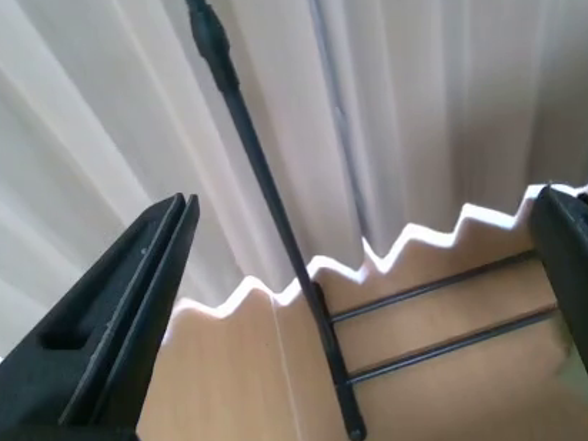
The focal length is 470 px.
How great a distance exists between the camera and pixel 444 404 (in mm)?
994

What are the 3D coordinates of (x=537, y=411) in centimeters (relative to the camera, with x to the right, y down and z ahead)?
(51.1, 40.2, 93.7)

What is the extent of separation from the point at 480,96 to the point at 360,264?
529 mm

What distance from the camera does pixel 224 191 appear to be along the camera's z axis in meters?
1.045

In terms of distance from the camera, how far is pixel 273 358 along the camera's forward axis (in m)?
1.177

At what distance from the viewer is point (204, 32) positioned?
503mm

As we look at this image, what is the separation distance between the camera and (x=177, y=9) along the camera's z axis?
708 mm

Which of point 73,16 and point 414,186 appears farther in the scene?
point 414,186

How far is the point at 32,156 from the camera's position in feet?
2.862

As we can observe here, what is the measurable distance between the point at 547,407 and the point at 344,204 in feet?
1.995

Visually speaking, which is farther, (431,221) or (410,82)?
(431,221)

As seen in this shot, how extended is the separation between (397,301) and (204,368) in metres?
0.523

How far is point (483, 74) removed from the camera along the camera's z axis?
895 mm

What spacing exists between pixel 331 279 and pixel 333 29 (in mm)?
712

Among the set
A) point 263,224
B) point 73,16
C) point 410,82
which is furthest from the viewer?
point 263,224

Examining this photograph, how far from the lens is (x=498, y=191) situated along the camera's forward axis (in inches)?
46.31

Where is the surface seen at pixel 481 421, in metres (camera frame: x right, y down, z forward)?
(0.397, 0.427, 0.955)

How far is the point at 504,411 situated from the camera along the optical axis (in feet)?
3.131

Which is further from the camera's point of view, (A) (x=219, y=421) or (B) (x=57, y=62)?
(A) (x=219, y=421)

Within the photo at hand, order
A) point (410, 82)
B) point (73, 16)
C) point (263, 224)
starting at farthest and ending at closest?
point (263, 224) → point (410, 82) → point (73, 16)

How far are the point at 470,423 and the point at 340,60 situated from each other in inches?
30.64

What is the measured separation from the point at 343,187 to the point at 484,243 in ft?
1.576

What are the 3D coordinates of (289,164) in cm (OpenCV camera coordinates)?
(-0.9, -12.1, 102.5)
